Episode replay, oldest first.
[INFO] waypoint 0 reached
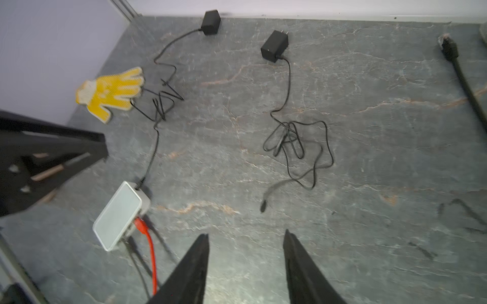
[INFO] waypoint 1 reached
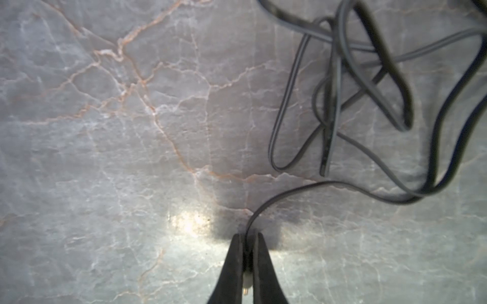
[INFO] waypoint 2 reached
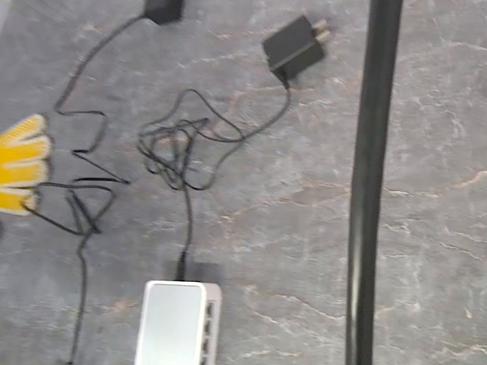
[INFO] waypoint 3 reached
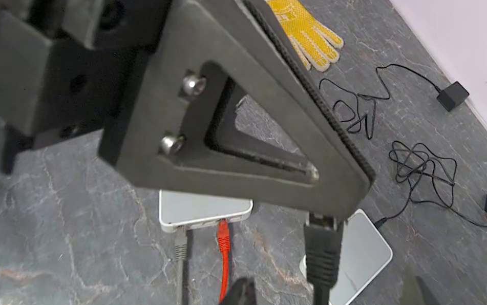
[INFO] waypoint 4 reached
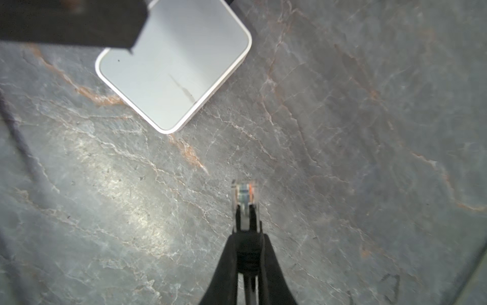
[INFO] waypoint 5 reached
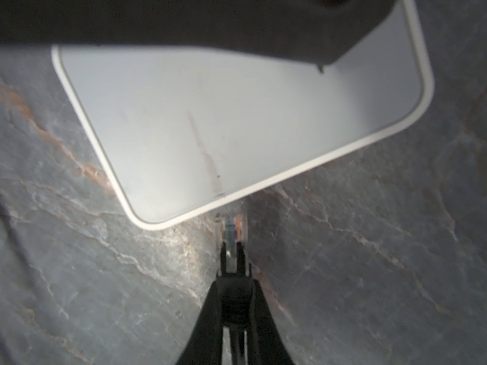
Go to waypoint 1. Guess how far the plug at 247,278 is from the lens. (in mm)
65
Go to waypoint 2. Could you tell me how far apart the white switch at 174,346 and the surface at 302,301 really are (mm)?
123
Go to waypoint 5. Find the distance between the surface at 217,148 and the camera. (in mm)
88
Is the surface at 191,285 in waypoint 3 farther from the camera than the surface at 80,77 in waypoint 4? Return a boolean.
True
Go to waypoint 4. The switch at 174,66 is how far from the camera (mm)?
131
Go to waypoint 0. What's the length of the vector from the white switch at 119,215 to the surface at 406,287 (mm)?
456
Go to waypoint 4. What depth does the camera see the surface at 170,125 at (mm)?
134
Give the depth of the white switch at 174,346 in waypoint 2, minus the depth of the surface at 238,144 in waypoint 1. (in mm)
288
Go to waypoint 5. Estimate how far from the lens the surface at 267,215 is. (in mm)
93
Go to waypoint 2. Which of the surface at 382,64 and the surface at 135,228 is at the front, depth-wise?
surface at 382,64
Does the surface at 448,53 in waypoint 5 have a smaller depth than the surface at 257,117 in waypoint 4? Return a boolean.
True
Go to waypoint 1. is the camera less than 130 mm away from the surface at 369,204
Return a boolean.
True
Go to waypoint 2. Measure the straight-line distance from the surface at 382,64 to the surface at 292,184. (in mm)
295
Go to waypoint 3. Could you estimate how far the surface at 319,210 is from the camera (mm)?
118
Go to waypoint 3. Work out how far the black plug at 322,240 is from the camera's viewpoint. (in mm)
124
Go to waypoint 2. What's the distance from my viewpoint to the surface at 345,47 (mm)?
371
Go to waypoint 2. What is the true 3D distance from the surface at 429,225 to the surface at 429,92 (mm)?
107
